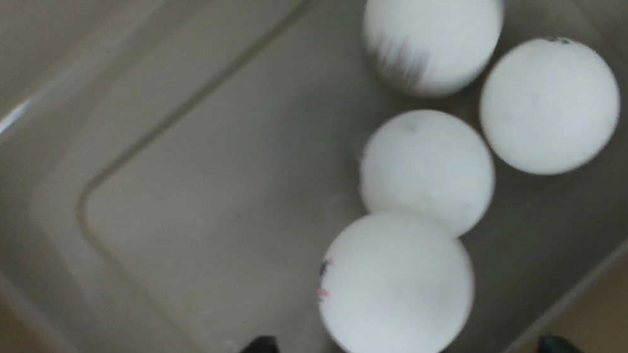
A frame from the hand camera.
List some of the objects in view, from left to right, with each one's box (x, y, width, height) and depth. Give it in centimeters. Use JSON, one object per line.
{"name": "white ping pong ball", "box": [360, 110, 135, 126], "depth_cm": 16.3}
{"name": "white ping pong ball", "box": [363, 0, 141, 97], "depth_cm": 16.4}
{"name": "white ping pong ball", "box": [480, 38, 140, 137], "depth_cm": 16.2}

